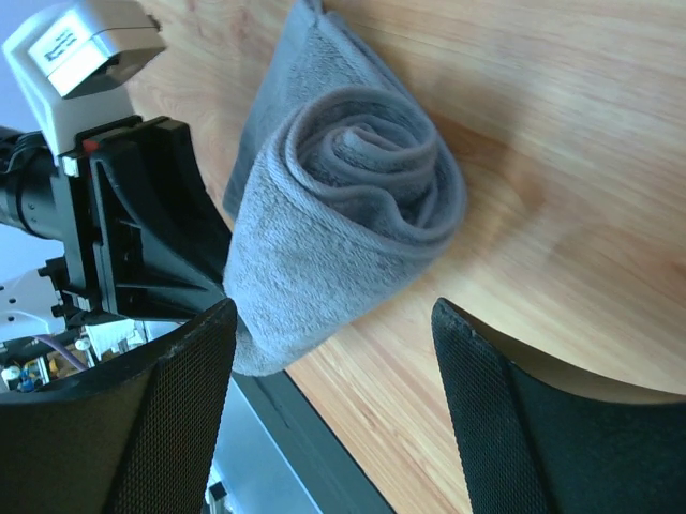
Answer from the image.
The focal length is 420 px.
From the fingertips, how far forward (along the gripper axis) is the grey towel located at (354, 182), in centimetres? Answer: 3.9 centimetres.
